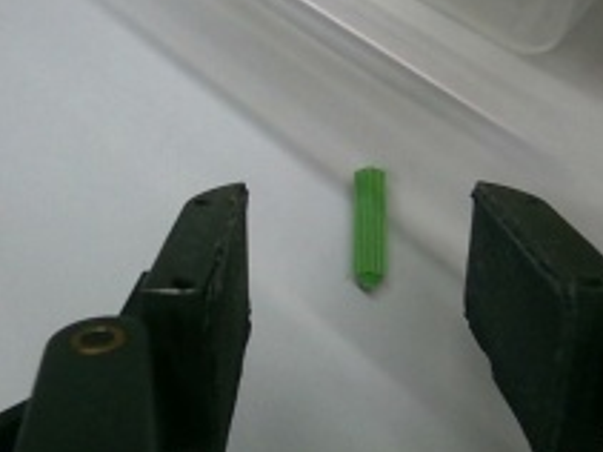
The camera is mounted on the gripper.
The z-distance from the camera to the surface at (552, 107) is 13.7 centimetres.
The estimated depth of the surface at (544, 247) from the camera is 7.8 centimetres.
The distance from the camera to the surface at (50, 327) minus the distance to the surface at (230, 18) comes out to -2.4 centimetres.
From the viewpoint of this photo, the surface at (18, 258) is 14.4 centimetres away.
